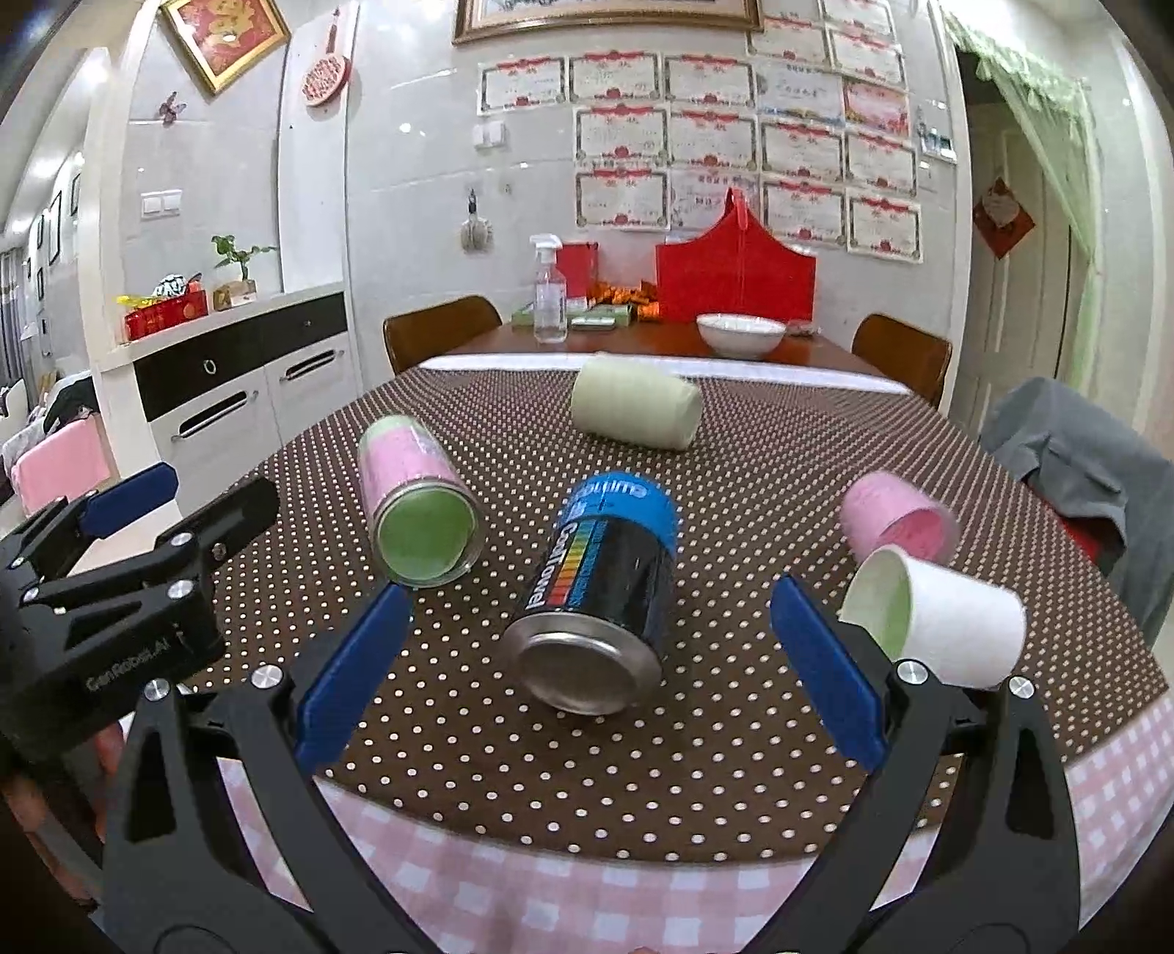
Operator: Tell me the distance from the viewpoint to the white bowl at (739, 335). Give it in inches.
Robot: Approx. 28 inches.
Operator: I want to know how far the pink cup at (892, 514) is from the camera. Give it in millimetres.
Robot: Approx. 207 millimetres.
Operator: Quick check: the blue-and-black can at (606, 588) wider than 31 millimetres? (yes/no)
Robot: Yes.
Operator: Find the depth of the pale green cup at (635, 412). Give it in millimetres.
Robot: Approx. 385 millimetres.
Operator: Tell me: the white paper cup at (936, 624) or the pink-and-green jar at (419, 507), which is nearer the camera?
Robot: The white paper cup.
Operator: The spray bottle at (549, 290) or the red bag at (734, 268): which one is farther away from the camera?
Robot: The red bag.
